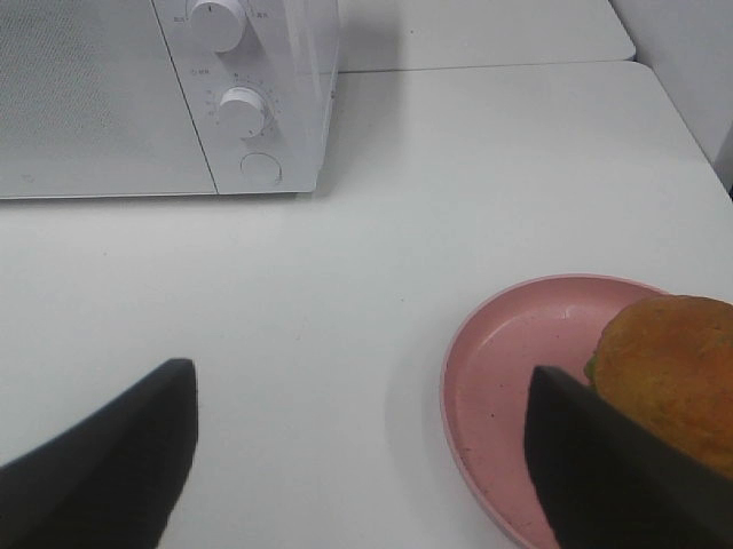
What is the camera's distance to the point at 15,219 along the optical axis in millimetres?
540

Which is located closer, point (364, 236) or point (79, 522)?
point (79, 522)

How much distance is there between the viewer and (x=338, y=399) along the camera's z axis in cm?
37.9

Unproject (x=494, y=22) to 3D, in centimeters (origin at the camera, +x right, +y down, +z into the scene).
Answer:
(16.6, -30.4, 75.5)

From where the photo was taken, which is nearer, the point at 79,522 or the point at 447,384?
the point at 79,522

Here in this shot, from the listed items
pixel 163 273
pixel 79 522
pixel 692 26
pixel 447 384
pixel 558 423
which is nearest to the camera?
pixel 79 522

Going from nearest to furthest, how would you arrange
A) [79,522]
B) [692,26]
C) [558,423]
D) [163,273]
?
[79,522] < [558,423] < [163,273] < [692,26]

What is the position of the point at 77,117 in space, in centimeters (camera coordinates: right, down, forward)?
(-23.7, -11.3, 47.4)

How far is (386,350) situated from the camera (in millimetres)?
404

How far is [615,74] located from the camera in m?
0.642

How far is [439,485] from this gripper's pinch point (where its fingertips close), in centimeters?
24.3

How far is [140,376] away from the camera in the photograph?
1.315 feet

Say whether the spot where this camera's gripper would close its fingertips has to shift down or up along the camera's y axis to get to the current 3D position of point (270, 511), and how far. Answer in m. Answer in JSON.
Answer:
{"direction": "down", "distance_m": 0.117}

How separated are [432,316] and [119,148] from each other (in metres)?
0.303

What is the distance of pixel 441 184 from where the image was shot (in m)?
0.534

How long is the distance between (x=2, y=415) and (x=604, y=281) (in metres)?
0.420

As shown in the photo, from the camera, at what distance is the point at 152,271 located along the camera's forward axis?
1.561 feet

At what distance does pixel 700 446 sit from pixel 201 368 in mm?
302

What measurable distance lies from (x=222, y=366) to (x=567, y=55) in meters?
0.539

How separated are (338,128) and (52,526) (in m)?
0.577

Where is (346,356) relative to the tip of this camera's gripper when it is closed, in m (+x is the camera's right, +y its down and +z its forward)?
(-0.015, 0.041, 0.283)

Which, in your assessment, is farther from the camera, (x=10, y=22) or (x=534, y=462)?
(x=10, y=22)

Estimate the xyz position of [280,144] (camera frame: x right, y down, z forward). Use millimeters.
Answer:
(-74, -93, 487)

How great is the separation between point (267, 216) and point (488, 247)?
0.198 meters

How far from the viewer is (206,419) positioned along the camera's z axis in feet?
1.232

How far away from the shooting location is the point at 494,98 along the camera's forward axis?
628 millimetres

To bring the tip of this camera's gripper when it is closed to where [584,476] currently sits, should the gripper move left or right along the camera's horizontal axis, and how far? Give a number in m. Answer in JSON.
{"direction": "right", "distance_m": 0.038}
